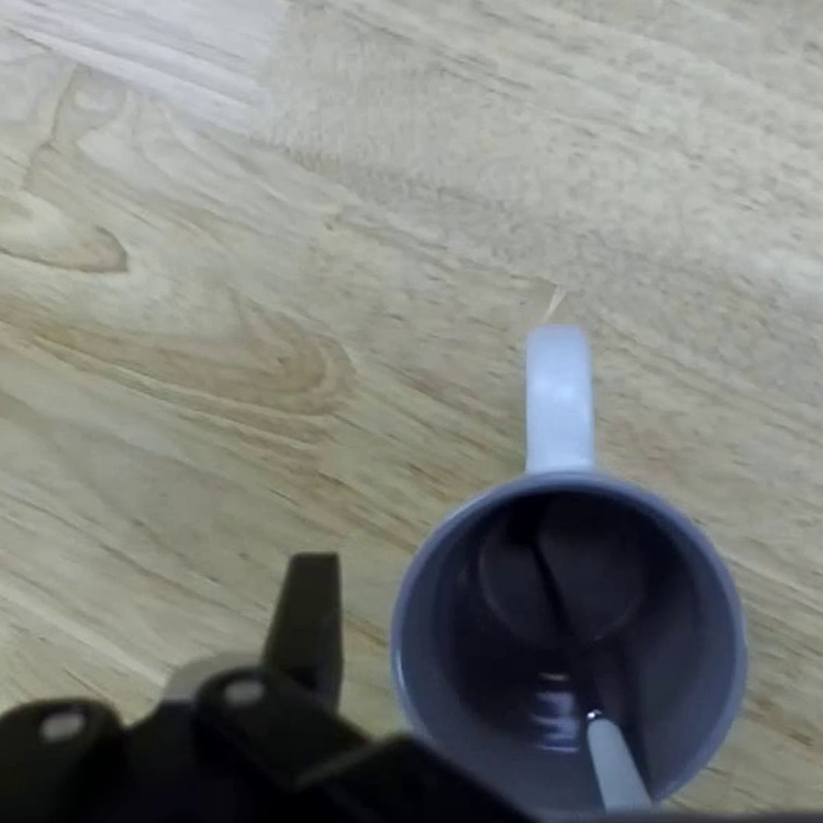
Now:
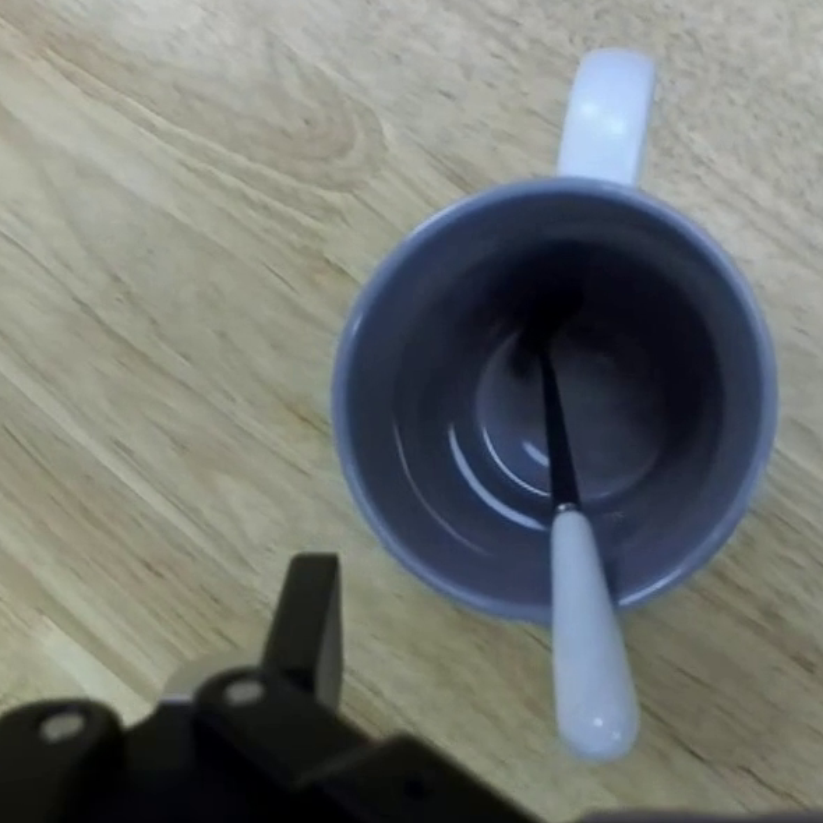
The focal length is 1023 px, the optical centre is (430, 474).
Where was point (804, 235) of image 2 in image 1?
[724, 383]
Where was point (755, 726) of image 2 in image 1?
[770, 799]
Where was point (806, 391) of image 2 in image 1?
[754, 511]
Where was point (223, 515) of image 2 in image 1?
hidden
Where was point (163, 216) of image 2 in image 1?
[170, 463]
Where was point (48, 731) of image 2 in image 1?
on the gripper
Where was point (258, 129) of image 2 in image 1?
[239, 373]
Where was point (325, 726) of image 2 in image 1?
on the gripper
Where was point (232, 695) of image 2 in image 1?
on the gripper
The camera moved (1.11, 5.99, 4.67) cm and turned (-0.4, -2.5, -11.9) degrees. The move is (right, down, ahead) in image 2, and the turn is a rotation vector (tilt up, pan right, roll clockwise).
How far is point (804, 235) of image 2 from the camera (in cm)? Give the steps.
Same point in image 1: (724, 383)
Lens distortion: small
Corrected for the turn = (724, 383) rotated by (0.4, 2.5, 11.9) degrees = (786, 443)
Parallax in y = 443 − 235 = 208 px
Pixels from centre = 443 − 474 = -31 px
Depth = (focal length × move down − pixels from centre × move ahead) ÷ parallax = (1023 × 5.99 − (-31) × 4.67) ÷ 208 = (6127.77 − (-144.77)) ÷ 208 = 6272.54 ÷ 208 = 30.2 cm
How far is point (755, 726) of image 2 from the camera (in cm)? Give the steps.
Same point in image 1: (770, 799)
Lens distortion: small
Corrected for the turn = (770, 799) rotated by (0.4, 2.5, 11.9) degrees = (744, 864)
Parallax in y = 864 − 726 = 138 px
Pixels from centre = 864 − 474 = 390 px
Depth = (focal length × move down − pixels from centre × move ahead) ÷ parallax = (1023 × 5.99 − 390 × 4.67) ÷ 138 = (6127.77 − 1821.3) ÷ 138 = 4306.47 ÷ 138 = 31.2 cm
